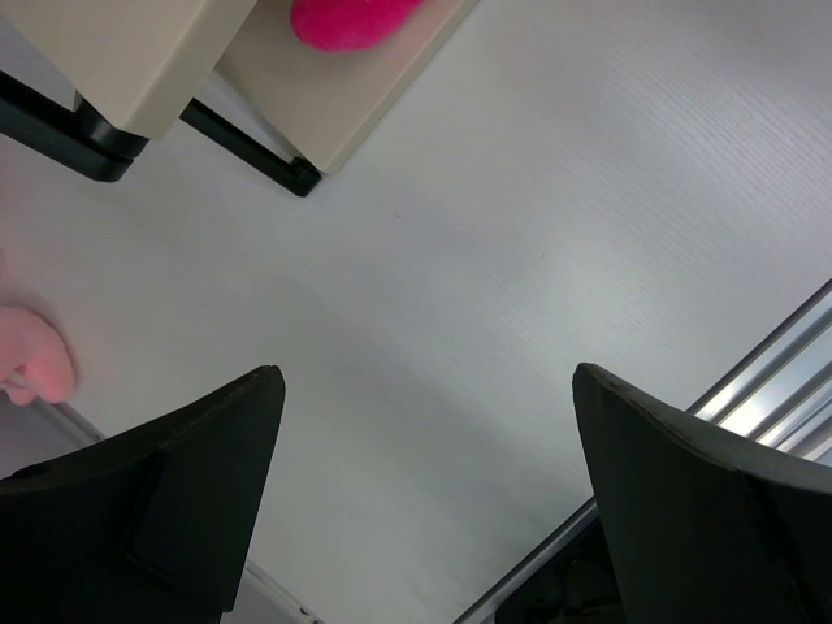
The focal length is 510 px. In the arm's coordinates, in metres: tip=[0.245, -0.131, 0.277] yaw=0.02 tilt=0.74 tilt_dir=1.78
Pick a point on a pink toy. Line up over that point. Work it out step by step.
Pink toy: pixel (328, 25)
Spot straight below the gripper: (487, 289)
Gap right in the image ≈ -0.086 m
Gap up in the image ≈ 0.165 m
Image right, in the arm's axes = (cos(yaw), sin(yaw)) = (cos(0.02), sin(0.02)) = (1.000, 0.020)
Image up, in the arm's axes = (-sin(yaw), cos(yaw)) = (-0.020, 1.000)
Move = gap right * image right + gap up * image up = -0.086 * (1.000, 0.020) + 0.165 * (-0.020, 1.000) = (-0.089, 0.163) m
New position = tip + move = (0.245, -0.131) + (-0.089, 0.163) = (0.156, 0.032) m
Length of the move = sqrt((-0.089)^2 + 0.163^2) = 0.186 m
Lined up to begin with (within 0.02 m)? 0.186 >= 0.02, so no
